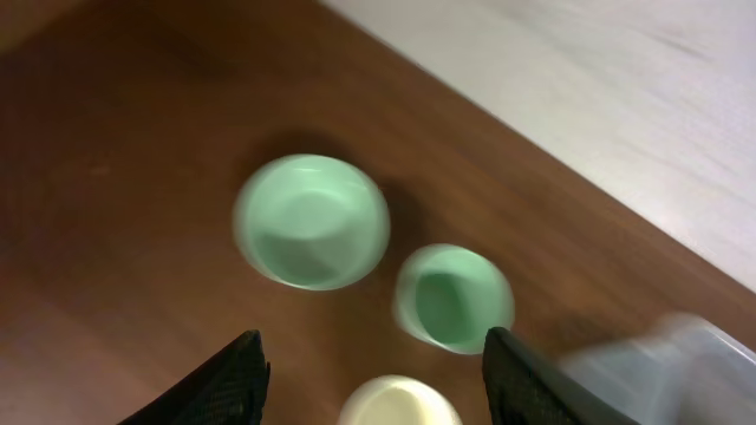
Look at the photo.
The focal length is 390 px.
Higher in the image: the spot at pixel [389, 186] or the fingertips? the spot at pixel [389, 186]
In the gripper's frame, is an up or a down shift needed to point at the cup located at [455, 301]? down
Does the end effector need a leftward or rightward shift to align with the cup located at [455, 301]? right
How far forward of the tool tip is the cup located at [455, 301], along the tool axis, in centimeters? 20.0
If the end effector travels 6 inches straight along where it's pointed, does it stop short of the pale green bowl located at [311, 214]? yep
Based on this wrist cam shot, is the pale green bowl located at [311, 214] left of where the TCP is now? yep
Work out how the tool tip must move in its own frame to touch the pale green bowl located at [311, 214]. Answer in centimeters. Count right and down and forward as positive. -6.5, 9.2, 26.1
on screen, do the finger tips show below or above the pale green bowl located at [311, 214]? below
